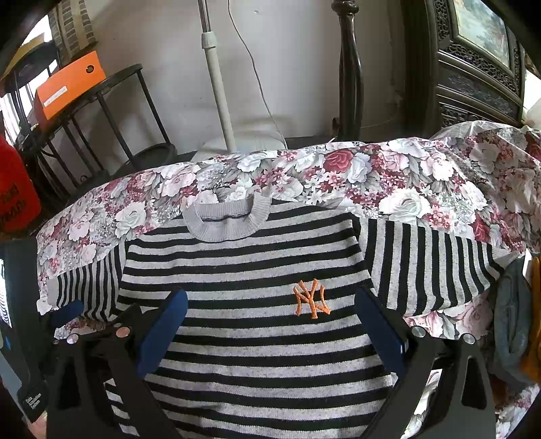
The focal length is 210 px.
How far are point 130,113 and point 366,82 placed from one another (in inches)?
38.39

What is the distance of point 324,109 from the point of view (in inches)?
26.16

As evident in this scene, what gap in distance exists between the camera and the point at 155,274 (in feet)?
0.986

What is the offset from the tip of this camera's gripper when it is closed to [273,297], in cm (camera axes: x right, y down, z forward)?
(0.1, 5.2, 12.9)

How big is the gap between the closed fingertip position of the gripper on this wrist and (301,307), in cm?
13.4

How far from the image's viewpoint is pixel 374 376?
0.540ft

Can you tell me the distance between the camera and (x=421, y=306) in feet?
0.642

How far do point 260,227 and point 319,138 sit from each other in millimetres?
573

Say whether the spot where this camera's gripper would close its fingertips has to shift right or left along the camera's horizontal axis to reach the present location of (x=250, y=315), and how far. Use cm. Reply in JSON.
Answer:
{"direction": "left", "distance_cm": 2.7}

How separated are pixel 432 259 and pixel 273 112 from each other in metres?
0.678

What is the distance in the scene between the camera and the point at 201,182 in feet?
1.320

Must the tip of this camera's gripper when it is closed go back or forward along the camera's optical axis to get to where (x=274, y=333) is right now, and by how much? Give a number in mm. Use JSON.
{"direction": "forward", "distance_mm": 100}

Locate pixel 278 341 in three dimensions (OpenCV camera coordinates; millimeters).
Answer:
(9, 134, 222)

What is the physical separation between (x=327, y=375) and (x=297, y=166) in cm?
32.6

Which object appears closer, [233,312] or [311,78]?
[233,312]

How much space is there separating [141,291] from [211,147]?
595 mm

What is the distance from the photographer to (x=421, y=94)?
38.7cm

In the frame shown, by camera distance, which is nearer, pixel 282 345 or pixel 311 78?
pixel 282 345

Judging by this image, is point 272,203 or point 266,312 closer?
point 266,312

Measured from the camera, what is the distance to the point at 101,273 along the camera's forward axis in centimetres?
31.1

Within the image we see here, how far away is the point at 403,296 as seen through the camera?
8.39 inches

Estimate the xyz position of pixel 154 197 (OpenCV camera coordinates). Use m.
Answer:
(-0.254, -0.068, 0.396)

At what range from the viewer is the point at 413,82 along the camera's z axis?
40.1 cm

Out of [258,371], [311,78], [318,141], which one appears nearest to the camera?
[258,371]

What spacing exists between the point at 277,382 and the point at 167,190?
1.333 feet

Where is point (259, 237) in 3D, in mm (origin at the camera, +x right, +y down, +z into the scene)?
(-18, 13, 316)

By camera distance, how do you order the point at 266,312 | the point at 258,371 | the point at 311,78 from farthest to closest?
the point at 311,78 > the point at 266,312 > the point at 258,371
